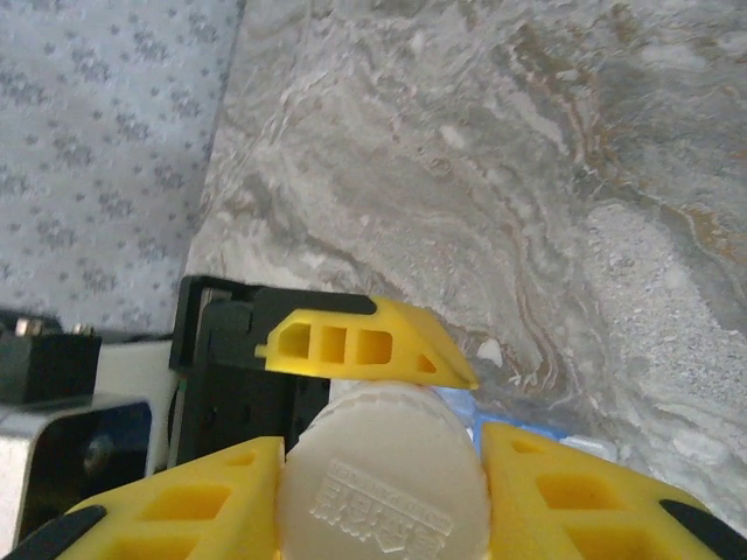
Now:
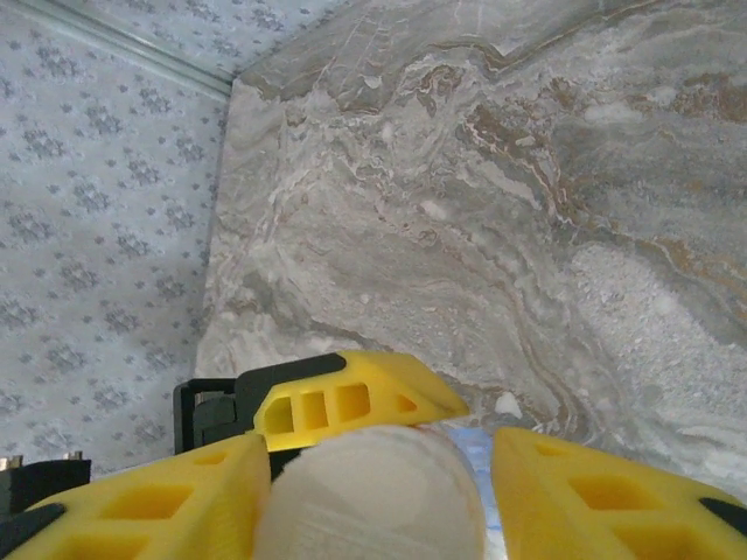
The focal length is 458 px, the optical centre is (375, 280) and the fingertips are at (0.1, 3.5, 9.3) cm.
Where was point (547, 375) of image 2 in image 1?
[536, 329]
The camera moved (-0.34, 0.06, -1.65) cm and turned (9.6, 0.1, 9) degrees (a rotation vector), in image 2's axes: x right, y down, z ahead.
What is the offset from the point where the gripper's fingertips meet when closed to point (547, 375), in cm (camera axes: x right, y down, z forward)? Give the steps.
Match in image 1: (536, 329)
Lens distortion: small
Corrected for the turn = (536, 329) rotated by (-9.6, -0.1, -9) degrees = (552, 381)
Shift in y = 381 - 375 = 6 px, too small to triangulate
Estimated depth ~ 32.2 cm
Right of the camera = (x - centre x) * depth / focal length = (547 - 375) * 32.2 / 458 = 12.1 cm
Down from the camera = (y - centre y) * depth / focal length = (375 - 280) * 32.2 / 458 = 6.7 cm
From the fingertips = (right, down, depth) - fingertips = (12.1, 6.7, 32.2) - (0.1, 3.5, 9.3) = (12.0, 3.2, 22.9) cm
Between the fingers? no
